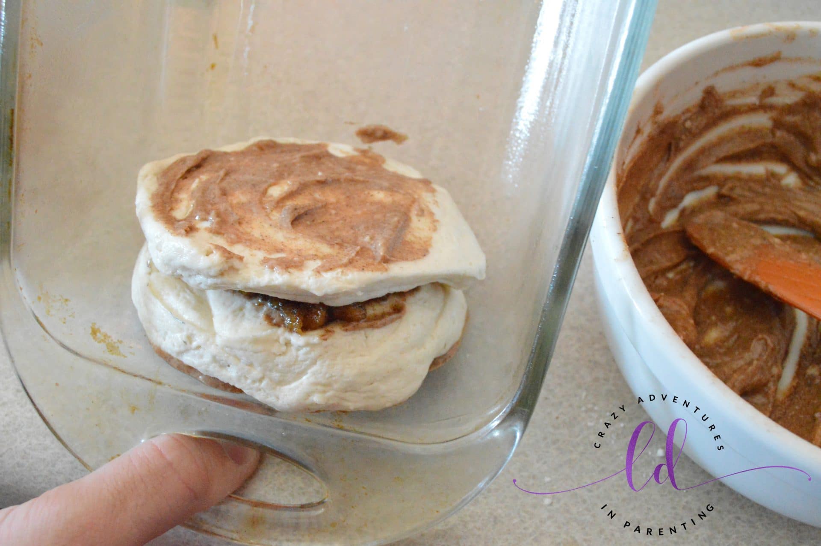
1. Estimate the distance between the camera and the stacked dough layer near 307,259. Roughly is fine.
198 millimeters
2. Estimate the distance between the camera and the biscuit dough round near 310,275. Roughly is fine.
192 millimeters
3. Estimate the distance between the camera and the spot at pixel 770,358. Roughly is fine.
252 millimeters
4. Estimate the distance between the camera and the spot at pixel 727,184. Roughly is fine.
295 millimeters
5. Estimate the distance between the camera and the spot at pixel 145,465. Roughly is fine.
205 millimeters
6. Estimate the distance between the camera and the spot at pixel 311,385. Roughly is fine.
203 millimeters
7. Any idea how far the spot at pixel 145,465 is from the stacked dough layer near 307,259? Roughly is fine.
68 millimeters
8. Calculate the distance from the spot at pixel 311,385 to the biscuit dough round near 310,275. Roughly is fine.
30 millimeters
